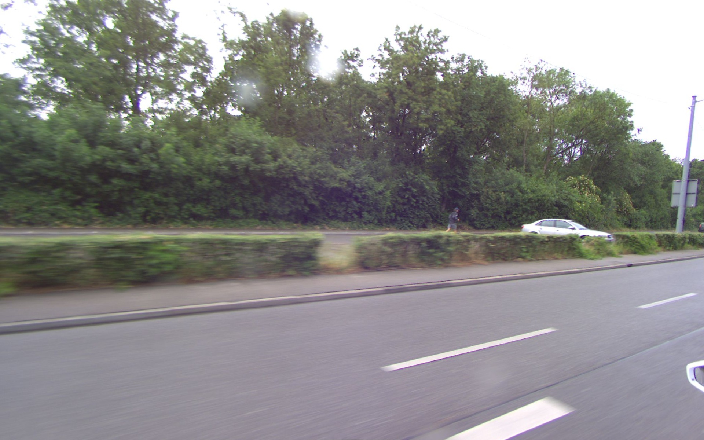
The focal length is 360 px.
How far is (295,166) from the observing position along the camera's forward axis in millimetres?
24196

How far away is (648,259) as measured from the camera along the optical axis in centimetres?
1512

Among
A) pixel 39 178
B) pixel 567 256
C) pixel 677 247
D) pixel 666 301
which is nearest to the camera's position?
pixel 666 301

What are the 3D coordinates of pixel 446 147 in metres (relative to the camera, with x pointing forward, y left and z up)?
(34.88, -8.84, 6.98)

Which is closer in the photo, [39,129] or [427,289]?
[427,289]

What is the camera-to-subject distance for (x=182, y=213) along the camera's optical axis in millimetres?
22550

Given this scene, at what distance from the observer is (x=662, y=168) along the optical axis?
60665mm

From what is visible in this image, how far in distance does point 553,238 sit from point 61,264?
15012 millimetres

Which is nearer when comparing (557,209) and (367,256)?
(367,256)

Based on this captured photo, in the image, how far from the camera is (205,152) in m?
23.1

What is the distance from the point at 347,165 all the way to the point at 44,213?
18.8 meters

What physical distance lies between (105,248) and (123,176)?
16.7 meters

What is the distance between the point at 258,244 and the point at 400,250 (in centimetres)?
409

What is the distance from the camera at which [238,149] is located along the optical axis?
22962 mm

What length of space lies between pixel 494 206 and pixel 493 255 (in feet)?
88.1

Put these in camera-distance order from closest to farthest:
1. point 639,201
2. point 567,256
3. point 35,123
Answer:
point 567,256
point 35,123
point 639,201

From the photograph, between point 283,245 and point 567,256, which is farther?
point 567,256

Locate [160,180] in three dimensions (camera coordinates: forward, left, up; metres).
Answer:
(22.34, 12.05, 2.51)

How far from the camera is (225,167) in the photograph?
74.1 feet

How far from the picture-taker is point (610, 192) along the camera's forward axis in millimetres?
51120

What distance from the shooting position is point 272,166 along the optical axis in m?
23.8

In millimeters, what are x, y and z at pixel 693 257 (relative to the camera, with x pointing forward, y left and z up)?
(16908, -15855, -1552)

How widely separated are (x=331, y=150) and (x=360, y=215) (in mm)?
5998
